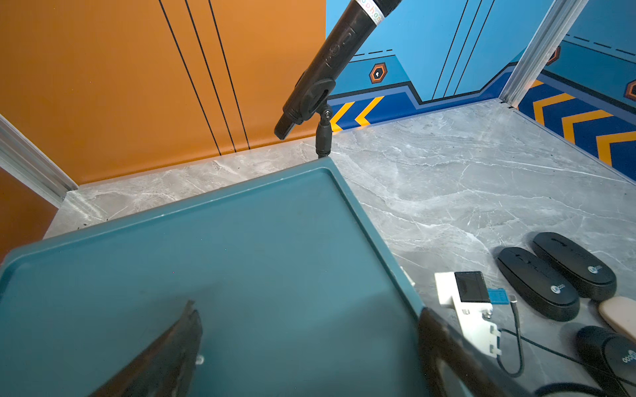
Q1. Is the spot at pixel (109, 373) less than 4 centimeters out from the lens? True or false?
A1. False.

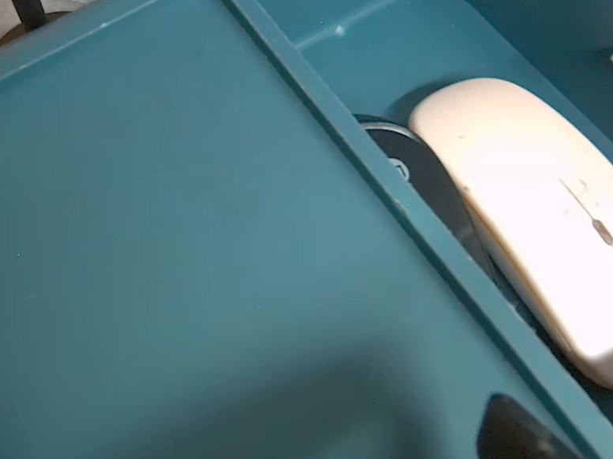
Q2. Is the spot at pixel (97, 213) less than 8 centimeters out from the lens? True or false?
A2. False.

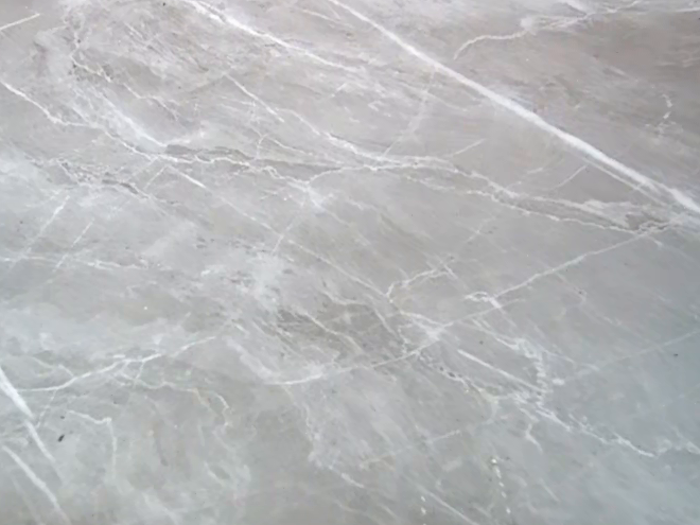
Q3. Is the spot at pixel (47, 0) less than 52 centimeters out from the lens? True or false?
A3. True.

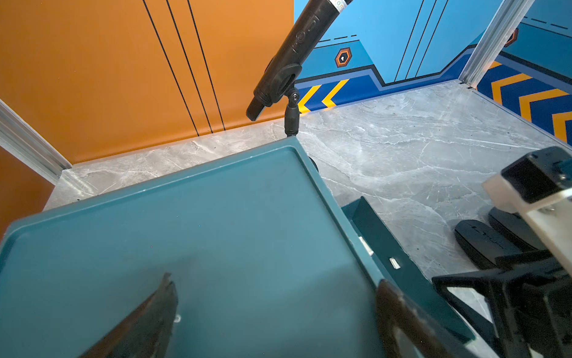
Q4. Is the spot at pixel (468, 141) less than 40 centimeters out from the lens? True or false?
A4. False.

